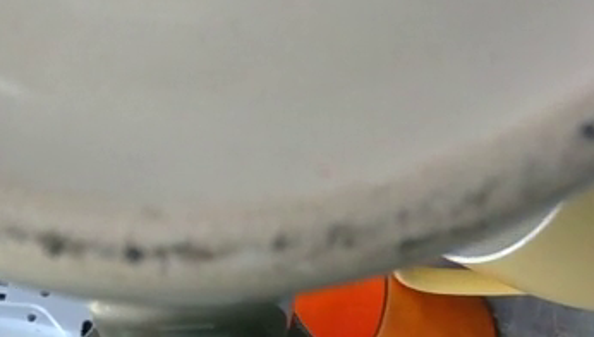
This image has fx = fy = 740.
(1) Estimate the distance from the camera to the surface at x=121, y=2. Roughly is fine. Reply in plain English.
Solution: 63 mm, roughly.
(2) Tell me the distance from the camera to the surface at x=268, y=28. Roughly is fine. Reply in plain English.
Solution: Depth: 63 mm.
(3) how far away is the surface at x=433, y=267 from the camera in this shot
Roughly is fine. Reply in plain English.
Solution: About 363 mm.
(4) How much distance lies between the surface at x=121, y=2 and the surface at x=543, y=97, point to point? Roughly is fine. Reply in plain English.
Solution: The distance is about 35 mm.
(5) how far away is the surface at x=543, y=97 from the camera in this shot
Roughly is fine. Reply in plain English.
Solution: 59 mm or so.
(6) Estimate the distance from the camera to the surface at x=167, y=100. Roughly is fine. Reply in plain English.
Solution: It's about 61 mm away.
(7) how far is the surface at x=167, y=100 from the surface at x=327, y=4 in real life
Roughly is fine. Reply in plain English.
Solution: Somewhere around 16 mm.
